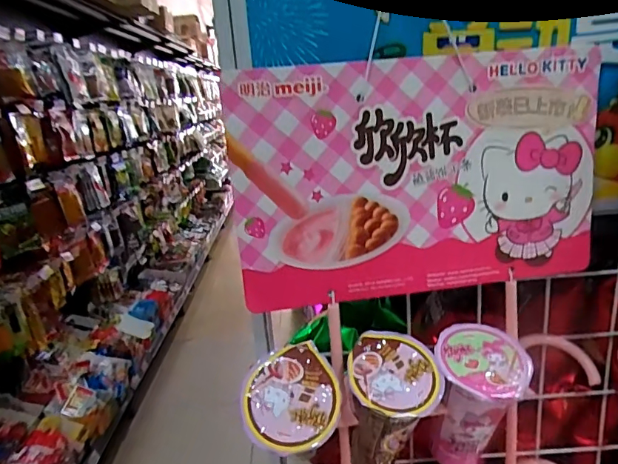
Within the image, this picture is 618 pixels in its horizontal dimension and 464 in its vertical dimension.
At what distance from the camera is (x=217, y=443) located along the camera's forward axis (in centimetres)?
216.5

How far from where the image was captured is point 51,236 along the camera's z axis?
1.979 meters

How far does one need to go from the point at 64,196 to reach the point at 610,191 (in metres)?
2.081

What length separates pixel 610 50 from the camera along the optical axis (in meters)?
0.309

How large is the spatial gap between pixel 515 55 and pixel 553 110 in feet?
0.149

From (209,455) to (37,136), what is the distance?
154.4 centimetres

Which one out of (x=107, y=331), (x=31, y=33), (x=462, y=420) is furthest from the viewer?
(x=107, y=331)

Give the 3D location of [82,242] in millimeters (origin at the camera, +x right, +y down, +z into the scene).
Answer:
(-1049, 46, 2203)

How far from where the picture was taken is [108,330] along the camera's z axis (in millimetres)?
2443

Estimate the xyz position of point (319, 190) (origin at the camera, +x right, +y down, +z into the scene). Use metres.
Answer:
(0.007, -0.027, 0.307)

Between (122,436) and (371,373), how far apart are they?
2231 millimetres

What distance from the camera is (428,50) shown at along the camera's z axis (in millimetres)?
310

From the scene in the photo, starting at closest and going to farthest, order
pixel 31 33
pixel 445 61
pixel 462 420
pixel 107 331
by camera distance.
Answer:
pixel 445 61
pixel 462 420
pixel 31 33
pixel 107 331

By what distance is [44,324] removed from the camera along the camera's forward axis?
2008mm

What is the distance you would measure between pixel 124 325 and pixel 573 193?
261.8cm

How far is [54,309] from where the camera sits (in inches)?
80.62

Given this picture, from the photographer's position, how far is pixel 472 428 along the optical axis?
13.20 inches

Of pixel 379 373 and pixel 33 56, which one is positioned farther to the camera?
pixel 33 56

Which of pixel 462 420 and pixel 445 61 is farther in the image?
pixel 462 420

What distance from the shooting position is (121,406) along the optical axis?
210.1cm

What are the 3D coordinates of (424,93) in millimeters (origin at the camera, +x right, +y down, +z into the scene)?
(75, -89, 301)

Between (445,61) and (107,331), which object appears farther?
(107,331)

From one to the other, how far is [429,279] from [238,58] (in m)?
0.199
